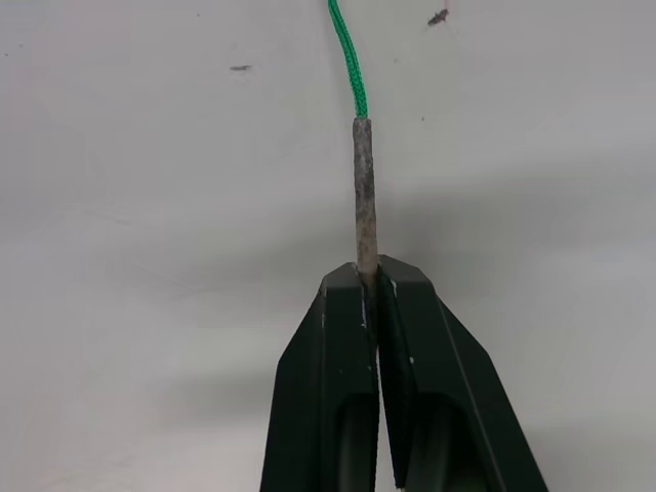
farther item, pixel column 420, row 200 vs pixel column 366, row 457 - Pixel column 420, row 200.
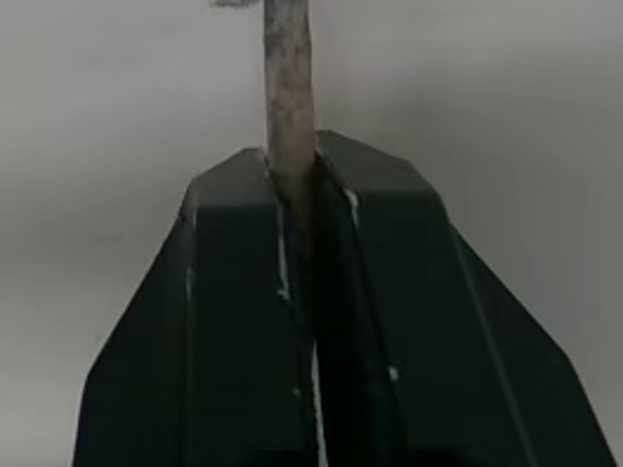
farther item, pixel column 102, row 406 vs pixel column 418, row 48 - Pixel column 418, row 48.
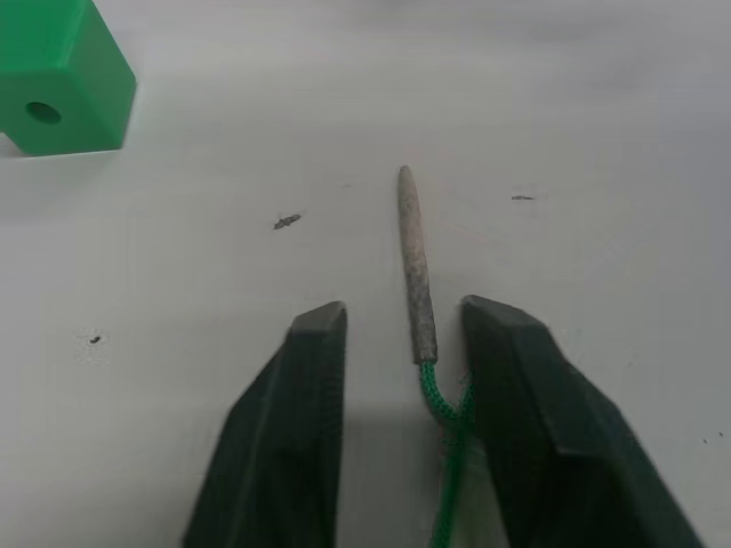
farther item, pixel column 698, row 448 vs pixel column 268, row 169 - Pixel column 268, row 169.
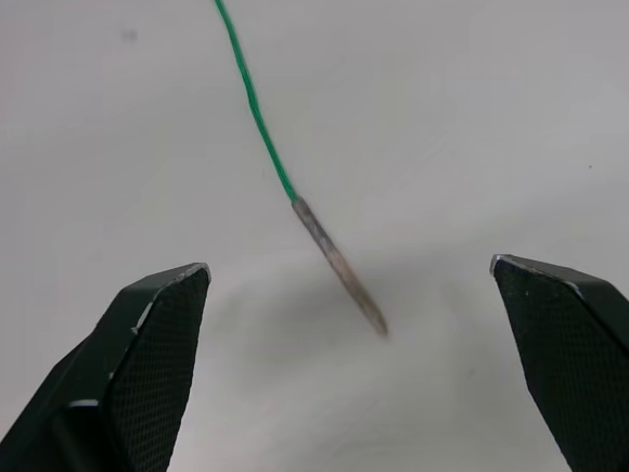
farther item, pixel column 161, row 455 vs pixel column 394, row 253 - Pixel column 394, row 253.
